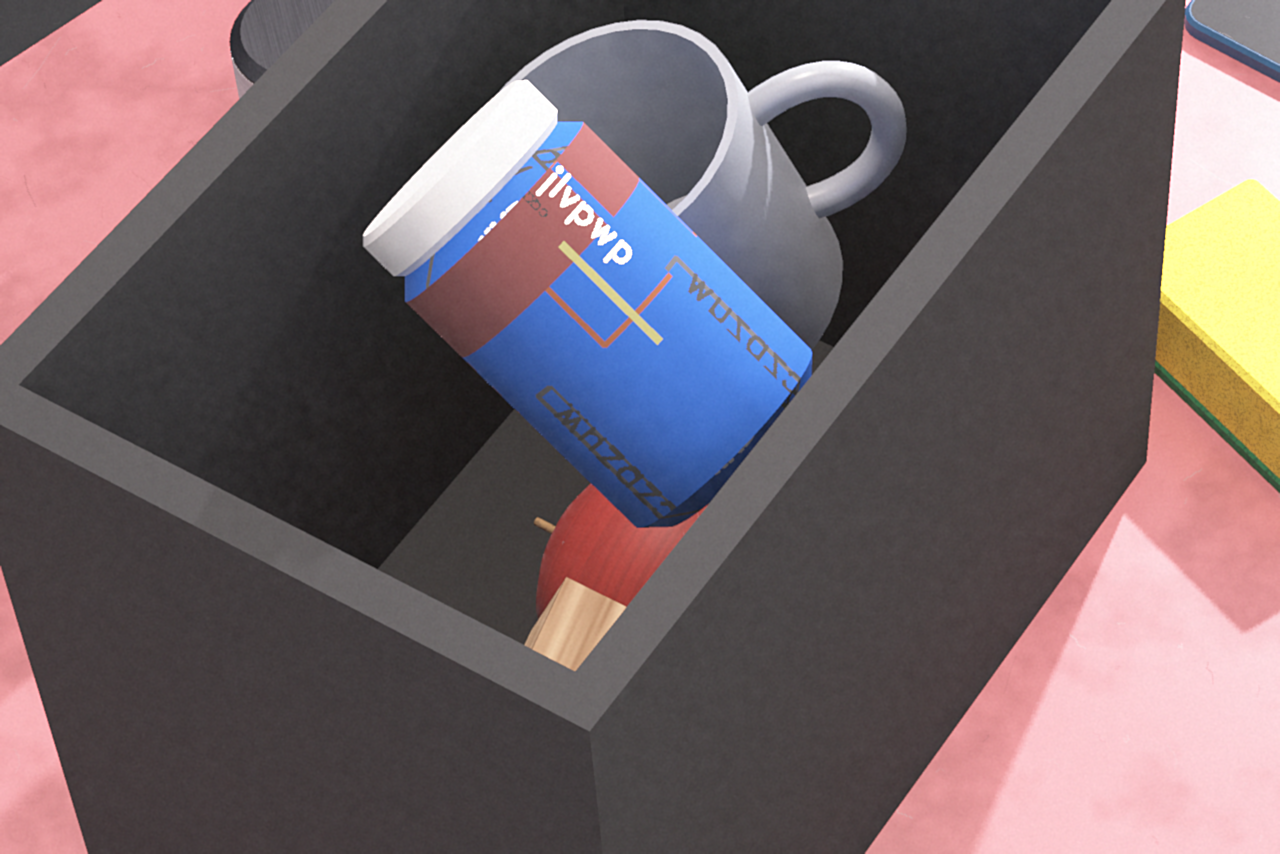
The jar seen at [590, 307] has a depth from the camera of 0.968 m.
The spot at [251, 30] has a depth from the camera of 1.177 m.
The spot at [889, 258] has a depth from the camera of 1.202 m.
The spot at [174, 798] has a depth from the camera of 1.075 m.
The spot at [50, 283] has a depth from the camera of 1.295 m.
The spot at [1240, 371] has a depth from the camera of 1.194 m.
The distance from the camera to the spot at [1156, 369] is 1.241 m.
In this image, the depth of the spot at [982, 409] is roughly 1.054 m.
